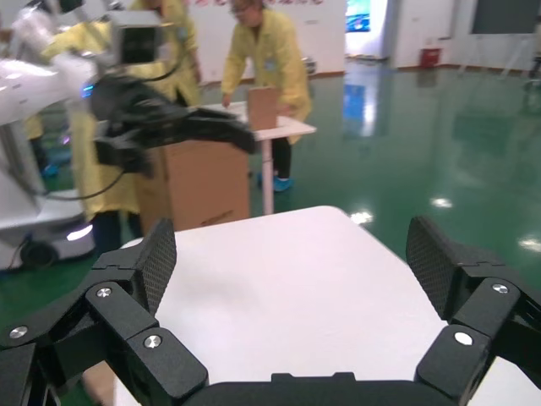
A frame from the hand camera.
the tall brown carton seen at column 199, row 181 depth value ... 138cm
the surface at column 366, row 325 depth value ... 60cm
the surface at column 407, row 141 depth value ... 348cm
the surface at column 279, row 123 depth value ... 207cm
